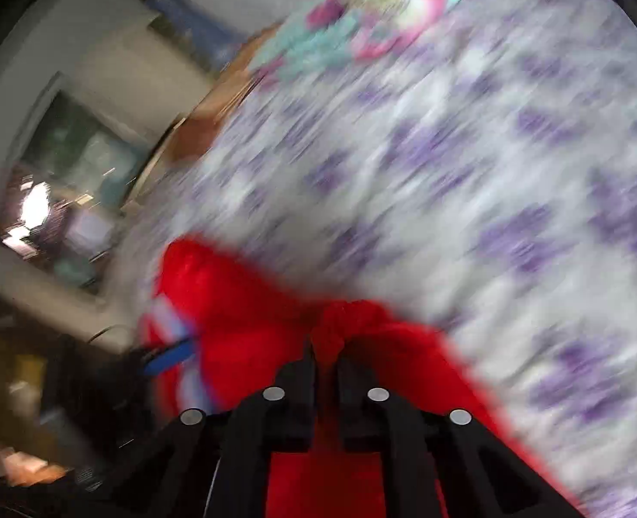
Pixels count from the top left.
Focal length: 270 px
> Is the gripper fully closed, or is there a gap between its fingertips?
Slightly open, small gap
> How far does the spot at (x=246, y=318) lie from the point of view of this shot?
6.5 inches
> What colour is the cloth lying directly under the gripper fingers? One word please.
Red
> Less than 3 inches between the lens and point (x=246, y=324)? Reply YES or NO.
NO
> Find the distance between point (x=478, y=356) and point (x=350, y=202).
5.1 inches
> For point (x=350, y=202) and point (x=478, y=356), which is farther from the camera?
Point (x=350, y=202)
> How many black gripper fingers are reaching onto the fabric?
There are two gripper fingers.
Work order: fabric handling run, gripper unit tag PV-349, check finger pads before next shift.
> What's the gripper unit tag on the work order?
PV-349
